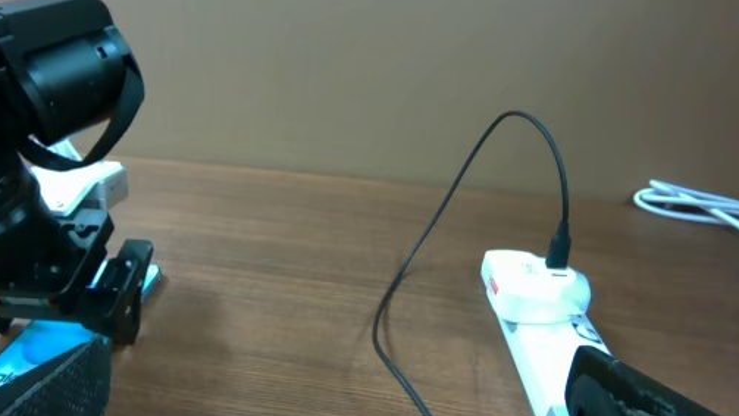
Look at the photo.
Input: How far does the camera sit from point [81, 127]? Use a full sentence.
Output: The estimated depth of point [81, 127] from the camera is 24.7 cm.
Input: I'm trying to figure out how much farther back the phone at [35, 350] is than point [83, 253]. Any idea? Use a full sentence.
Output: The camera's distance to the phone at [35, 350] is greater than its distance to point [83, 253] by 4.4 cm.
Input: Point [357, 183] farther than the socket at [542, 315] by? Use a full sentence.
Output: Compared with the socket at [542, 315], point [357, 183] is farther from the lens by 27.1 cm.
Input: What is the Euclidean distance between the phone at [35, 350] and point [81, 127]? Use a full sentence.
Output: The straight-line distance between the phone at [35, 350] and point [81, 127] is 17.7 cm.
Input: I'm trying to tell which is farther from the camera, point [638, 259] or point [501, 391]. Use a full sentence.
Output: Between point [501, 391] and point [638, 259], the one that lies farther from the camera is point [638, 259].
